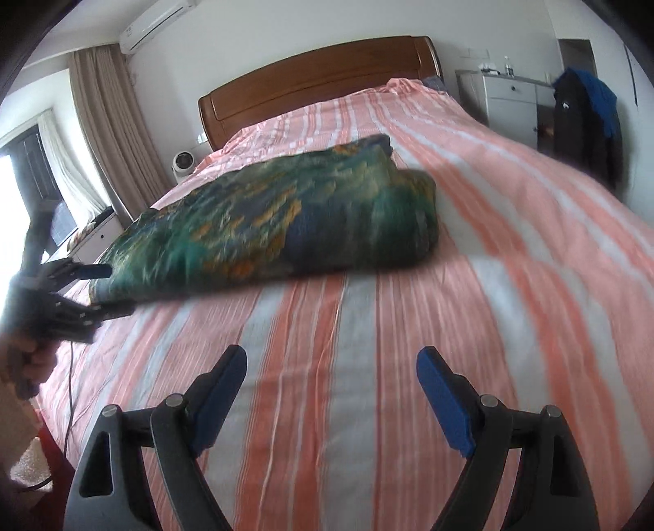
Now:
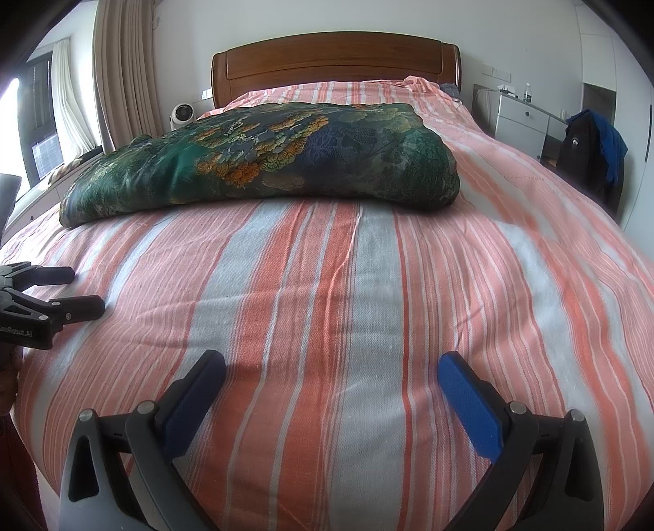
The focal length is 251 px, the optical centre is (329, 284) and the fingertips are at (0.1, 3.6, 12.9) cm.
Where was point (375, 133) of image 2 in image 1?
[345, 210]
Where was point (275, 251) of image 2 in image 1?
[277, 337]
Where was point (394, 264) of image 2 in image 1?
[370, 336]
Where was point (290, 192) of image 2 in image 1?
[285, 276]
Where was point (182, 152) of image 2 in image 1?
[187, 251]
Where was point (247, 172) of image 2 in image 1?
[245, 268]
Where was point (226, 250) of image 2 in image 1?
[241, 340]
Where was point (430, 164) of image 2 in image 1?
[399, 230]
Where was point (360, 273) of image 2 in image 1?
[342, 349]
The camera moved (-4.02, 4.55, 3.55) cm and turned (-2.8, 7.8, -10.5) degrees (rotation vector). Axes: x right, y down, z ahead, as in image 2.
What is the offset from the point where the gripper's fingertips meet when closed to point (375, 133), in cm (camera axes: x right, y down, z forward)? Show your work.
In image 1: (345, 210)
Lens distortion: too large to triangulate
Estimated depth ≈ 17.9 cm
Right of the camera ≈ 3.9 cm
Down from the camera ≈ -12.6 cm
Offset = (right, down, depth) − fingertips = (3.9, -12.6, 17.9) − (0.1, 3.6, 12.9) = (3.8, -16.2, 5.0) cm
Between the fingers? no
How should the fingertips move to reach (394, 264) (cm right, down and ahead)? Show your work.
In image 1: (370, 336)
Lens distortion: small
With the camera's turn undone = (370, 336) rotated by (2.8, -7.8, 10.5) degrees = (327, 326)
Parallax in x = 327 − 394 = -67 px
Pixels from centre = 327 − 329 = -2 px
Depth = (focal length × move right − pixels from centre × move ahead) / parallax = (251 × (-4.02) − (-2) × 3.55) / (-67) = (-1009.02 − (-7.1)) / (-67) = -1001.92 / (-67) = 15.0 cm
Right of the camera = (x − centre x) × depth / focal length = (394 − 329) × 15.0 / 251 = 3.9 cm
Down from the camera = (y − centre y) × depth / focal length = (264 − 284) × 15.0 / 251 = -1.2 cm
Offset = (right, down, depth) − fingertips = (3.9, -1.2, 15.0) − (0.1, 3.6, 12.9) = (3.8, -4.8, 2.1) cm
Between the fingers? no
